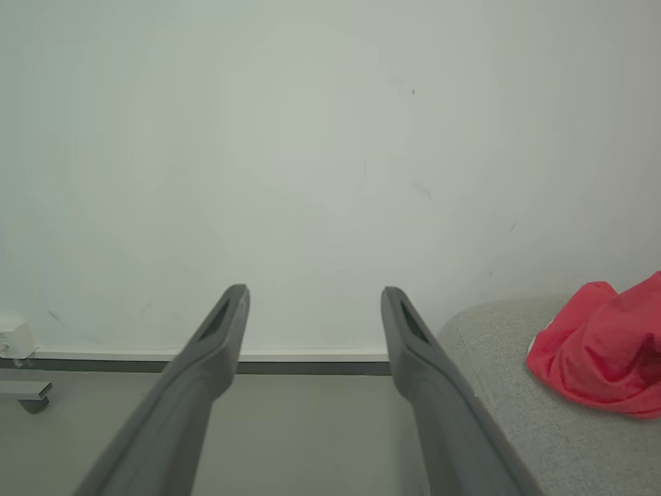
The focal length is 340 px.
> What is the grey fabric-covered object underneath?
It is under a crumpled red cloth item.
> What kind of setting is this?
It is indoors, in a room with a plain pale wall and a grey floor.
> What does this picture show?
Two grey gripper fingers reach into view in front of a plain pale wall, with a crumpled red cloth item on a grey fabric-covered object at the right and a small white box and part of a wheeled leg at the left.
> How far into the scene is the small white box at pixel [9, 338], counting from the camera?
roughly 0.724 meters
